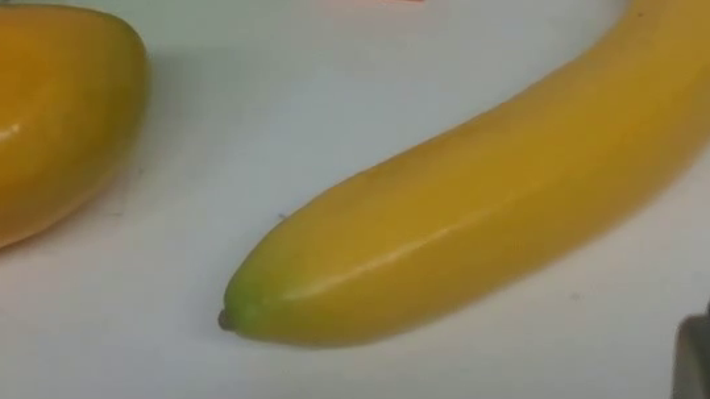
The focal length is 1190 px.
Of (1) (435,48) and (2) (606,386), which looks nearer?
(2) (606,386)

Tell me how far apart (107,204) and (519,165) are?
0.357 feet

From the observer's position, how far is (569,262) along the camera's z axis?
0.915 feet

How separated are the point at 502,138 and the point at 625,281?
44 millimetres

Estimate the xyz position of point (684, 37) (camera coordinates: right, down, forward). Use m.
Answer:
(0.079, -0.039, 0.283)

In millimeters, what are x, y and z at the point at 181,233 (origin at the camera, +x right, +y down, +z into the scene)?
(-43, 8, 297)

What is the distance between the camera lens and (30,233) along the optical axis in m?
0.290

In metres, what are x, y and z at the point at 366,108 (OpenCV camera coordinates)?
(0.003, -0.025, 0.322)

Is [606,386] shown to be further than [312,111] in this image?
No

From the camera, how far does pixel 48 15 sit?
11.30 inches

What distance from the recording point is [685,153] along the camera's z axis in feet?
0.918

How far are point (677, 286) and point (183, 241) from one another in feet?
0.386

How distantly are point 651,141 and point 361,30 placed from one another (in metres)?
0.105

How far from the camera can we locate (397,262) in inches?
9.95

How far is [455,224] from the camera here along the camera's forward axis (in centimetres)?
25.5

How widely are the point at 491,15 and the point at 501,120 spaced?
0.081 m

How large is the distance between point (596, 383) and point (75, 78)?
0.442 ft

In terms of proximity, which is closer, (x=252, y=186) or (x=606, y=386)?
(x=606, y=386)

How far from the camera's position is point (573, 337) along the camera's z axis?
265 mm

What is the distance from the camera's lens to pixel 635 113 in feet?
0.885

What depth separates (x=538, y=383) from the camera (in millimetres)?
258
